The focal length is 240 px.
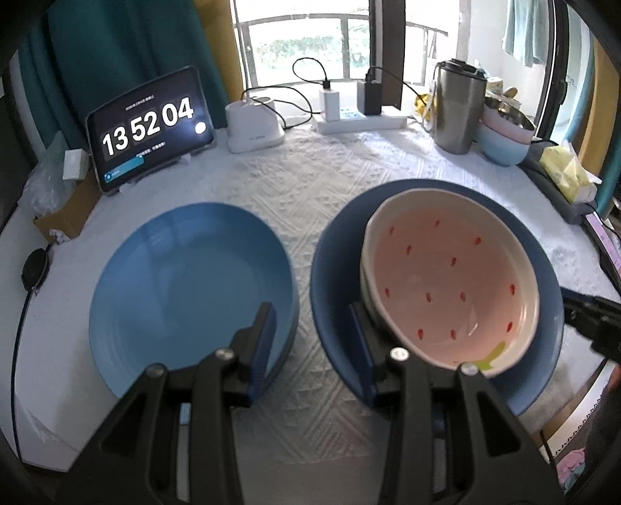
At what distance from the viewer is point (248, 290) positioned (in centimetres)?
19.4

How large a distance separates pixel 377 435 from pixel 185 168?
1.463 ft

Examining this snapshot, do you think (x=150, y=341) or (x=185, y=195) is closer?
(x=150, y=341)

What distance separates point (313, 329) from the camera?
18.1cm

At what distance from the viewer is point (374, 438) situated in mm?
123

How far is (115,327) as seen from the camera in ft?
0.507

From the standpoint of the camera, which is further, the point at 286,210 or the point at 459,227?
the point at 286,210

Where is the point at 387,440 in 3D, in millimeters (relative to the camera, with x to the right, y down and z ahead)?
(55, 132, 121)

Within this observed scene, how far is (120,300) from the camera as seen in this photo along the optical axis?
0.562 feet

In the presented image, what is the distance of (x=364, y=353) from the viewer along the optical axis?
0.262 ft

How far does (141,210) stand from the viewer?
11.61 inches

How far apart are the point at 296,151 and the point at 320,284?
30.1cm

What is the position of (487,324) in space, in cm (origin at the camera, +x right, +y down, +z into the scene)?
(11.6, 4.7, 11.7)

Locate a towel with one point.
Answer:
(523, 30)

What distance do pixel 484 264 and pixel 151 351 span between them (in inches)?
10.64

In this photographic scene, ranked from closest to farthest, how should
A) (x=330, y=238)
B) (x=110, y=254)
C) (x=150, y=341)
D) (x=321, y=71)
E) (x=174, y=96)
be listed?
(x=330, y=238)
(x=150, y=341)
(x=110, y=254)
(x=174, y=96)
(x=321, y=71)

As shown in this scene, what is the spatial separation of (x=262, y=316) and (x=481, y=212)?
0.152 m

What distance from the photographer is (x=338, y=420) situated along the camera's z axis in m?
0.135
